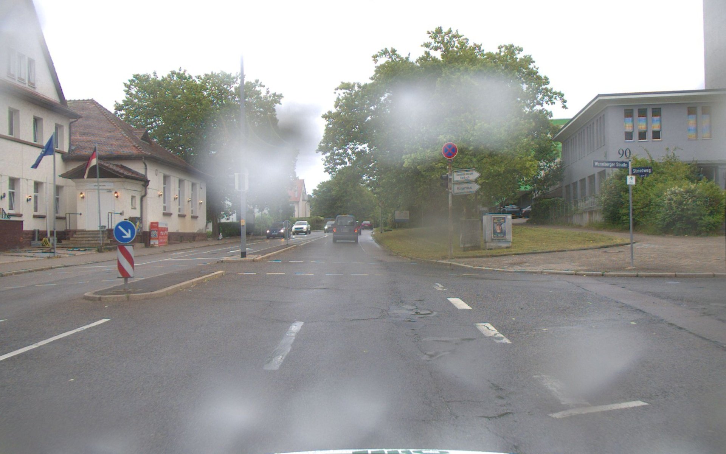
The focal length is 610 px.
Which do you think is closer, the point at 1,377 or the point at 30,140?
the point at 1,377

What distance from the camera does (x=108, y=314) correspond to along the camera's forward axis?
975 cm

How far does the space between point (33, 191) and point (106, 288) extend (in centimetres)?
2625

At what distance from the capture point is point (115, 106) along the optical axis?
50.2 meters

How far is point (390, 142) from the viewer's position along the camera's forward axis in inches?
1630

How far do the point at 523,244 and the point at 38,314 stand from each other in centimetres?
1973

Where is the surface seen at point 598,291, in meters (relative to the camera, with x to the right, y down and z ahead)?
(4.96, 1.41, 13.17)

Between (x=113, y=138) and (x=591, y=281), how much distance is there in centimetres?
3370

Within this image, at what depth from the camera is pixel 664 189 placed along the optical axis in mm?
29821

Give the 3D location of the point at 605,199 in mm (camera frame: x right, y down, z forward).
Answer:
(14125, -1320, 36419)

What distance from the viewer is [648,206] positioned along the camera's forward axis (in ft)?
106

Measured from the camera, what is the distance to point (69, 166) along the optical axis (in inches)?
1484

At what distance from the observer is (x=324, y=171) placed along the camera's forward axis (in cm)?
4712

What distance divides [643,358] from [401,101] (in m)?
34.4

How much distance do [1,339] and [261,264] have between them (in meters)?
12.1

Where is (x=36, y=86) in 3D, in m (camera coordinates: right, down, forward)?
(-19.04, -7.44, 34.95)

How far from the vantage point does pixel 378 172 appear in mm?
43689

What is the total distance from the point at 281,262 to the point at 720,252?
48.7 feet

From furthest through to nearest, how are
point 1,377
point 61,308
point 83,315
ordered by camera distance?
point 61,308 → point 83,315 → point 1,377

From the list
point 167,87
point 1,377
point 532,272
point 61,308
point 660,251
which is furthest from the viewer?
point 167,87

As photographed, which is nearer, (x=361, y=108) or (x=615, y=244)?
(x=615, y=244)

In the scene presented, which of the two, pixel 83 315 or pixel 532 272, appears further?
pixel 532 272

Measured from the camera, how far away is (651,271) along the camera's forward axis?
16660mm
